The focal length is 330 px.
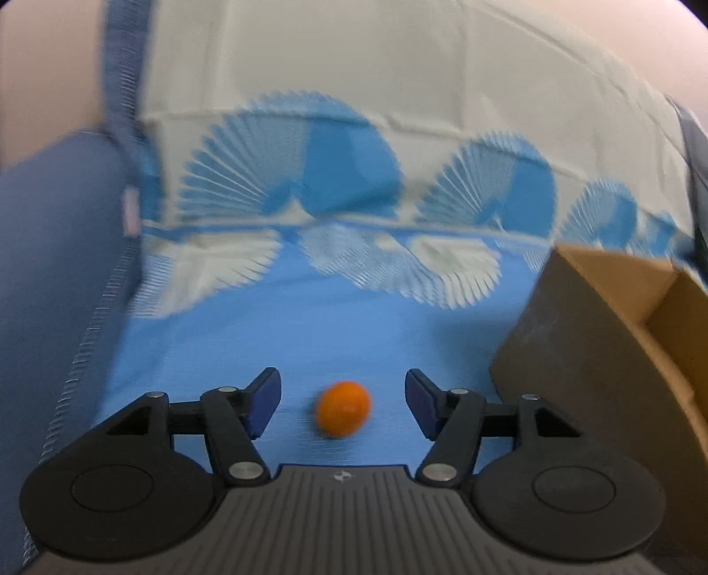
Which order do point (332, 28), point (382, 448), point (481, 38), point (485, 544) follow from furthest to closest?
point (481, 38) → point (332, 28) → point (382, 448) → point (485, 544)

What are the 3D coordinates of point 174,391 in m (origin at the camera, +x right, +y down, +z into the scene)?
(-0.133, 0.074, 0.225)

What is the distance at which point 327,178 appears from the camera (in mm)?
384

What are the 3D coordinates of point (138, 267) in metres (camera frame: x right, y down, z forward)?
(-0.245, -0.034, 0.334)

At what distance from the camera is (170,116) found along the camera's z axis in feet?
0.976

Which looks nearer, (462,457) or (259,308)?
(462,457)

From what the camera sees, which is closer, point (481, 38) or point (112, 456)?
point (112, 456)

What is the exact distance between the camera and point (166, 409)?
0.079m

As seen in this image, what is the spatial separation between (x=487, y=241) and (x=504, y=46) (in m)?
0.308

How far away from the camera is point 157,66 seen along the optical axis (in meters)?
0.274

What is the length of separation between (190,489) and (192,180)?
36.7cm

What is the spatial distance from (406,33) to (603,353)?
40.6 cm

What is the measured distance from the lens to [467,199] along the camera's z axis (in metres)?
0.432

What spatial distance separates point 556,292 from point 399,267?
0.666 feet

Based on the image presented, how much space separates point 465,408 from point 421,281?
287mm

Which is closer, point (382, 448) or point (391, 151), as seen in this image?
point (382, 448)

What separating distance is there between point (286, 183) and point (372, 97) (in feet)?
0.495

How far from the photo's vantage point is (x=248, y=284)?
34.0cm

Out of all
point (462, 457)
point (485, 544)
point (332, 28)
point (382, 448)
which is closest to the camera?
point (485, 544)

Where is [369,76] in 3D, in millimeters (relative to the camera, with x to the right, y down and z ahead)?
(30, -265, 334)

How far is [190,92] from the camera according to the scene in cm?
29.2

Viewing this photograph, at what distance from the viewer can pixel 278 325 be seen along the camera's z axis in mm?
295

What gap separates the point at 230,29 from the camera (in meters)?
0.270
